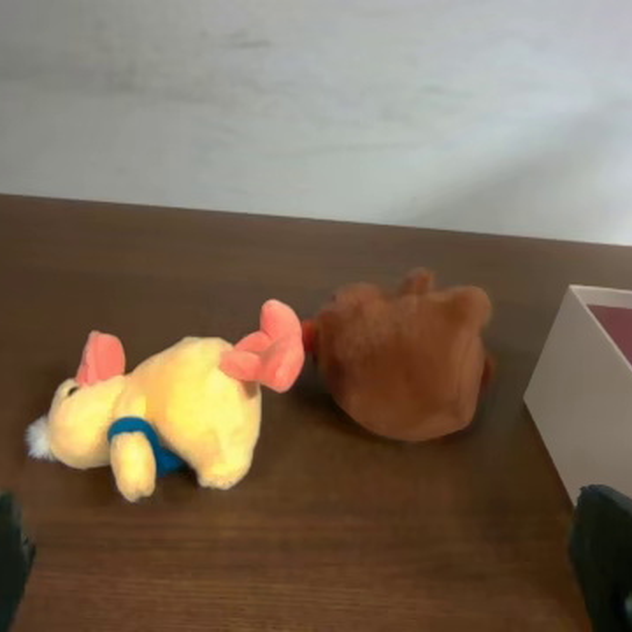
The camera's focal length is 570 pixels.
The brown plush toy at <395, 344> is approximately 10 cm in width.
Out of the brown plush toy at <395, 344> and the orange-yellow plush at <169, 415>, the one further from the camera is the brown plush toy.
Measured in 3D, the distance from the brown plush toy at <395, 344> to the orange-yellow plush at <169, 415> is 13 cm.
